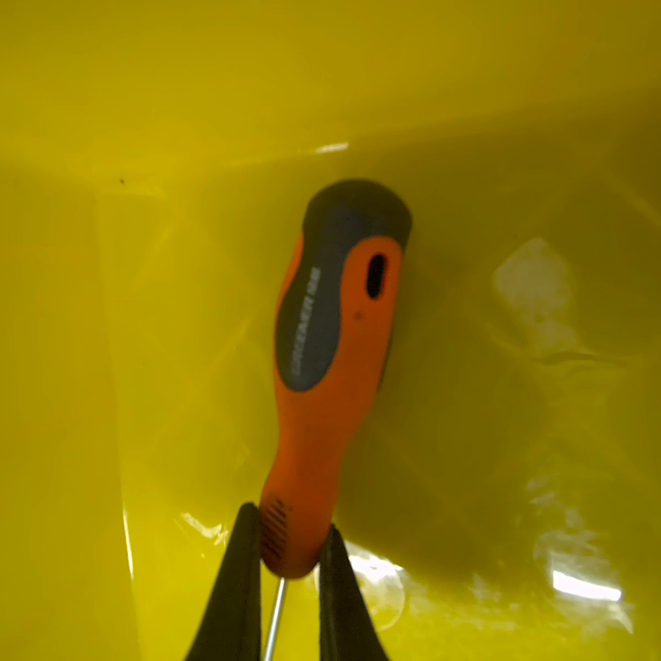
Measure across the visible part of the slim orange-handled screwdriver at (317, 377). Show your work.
True span: about 2.2 cm
Edge pixels: (274, 370), (377, 388)
Span in pixels = sqrt((377 - 274)^2 + (388 - 370)^2) = 105 px
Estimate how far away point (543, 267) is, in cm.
7.5
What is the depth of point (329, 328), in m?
0.07
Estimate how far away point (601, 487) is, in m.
0.08
